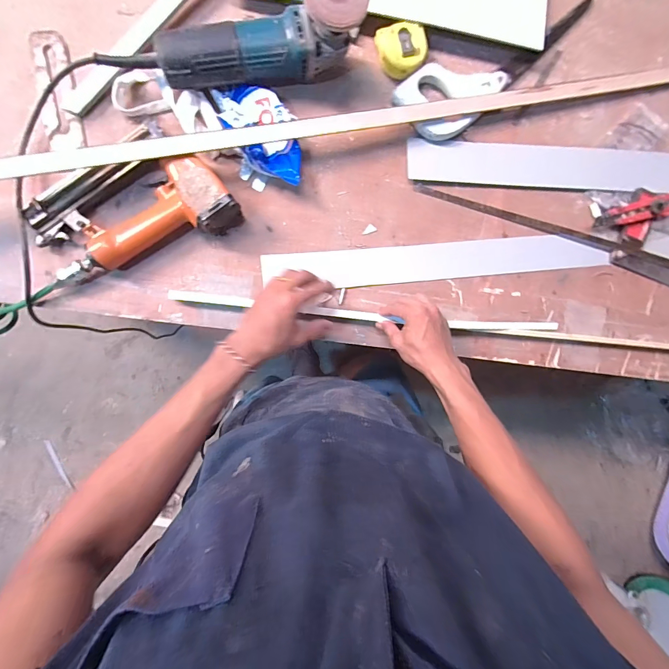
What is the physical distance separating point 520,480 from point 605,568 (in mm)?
1744

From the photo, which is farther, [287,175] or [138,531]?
[287,175]

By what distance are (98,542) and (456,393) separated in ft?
1.25

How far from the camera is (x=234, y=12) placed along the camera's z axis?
0.49 meters

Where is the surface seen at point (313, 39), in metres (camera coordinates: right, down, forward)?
(-0.027, -0.375, 0.443)

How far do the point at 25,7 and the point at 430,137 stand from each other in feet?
1.88

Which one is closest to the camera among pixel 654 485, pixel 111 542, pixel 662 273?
pixel 111 542

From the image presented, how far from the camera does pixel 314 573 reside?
19.3cm

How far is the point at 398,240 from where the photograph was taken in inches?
21.08

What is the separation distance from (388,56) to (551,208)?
34.4 centimetres

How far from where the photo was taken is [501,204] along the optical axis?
560mm

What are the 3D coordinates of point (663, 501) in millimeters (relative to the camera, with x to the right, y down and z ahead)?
(1445, 734, 1530)

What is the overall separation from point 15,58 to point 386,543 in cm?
71.7

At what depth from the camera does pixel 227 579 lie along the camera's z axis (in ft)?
0.61

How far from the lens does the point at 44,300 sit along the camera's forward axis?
468 millimetres

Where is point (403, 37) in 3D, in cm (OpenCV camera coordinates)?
(9.8, -41.8, 49.0)

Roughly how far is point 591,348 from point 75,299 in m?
0.80

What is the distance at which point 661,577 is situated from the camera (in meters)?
1.46

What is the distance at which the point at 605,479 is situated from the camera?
1518 mm

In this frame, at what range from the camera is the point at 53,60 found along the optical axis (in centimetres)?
46.7

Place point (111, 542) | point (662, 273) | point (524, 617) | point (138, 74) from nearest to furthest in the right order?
point (524, 617)
point (111, 542)
point (138, 74)
point (662, 273)

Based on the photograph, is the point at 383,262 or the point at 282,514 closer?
the point at 282,514

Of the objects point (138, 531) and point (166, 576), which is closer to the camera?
point (166, 576)
